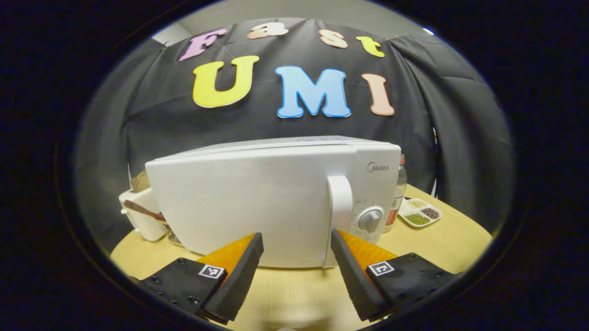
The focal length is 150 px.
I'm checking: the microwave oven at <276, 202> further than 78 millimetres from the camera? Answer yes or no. yes
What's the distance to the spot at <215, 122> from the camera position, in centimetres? 54.4 centimetres
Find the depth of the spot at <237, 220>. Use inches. 7.0 inches
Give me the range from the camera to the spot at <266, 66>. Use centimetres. 53.7 centimetres
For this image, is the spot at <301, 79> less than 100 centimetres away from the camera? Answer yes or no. yes
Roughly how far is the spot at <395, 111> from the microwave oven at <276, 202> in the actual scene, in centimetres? 90.5 centimetres
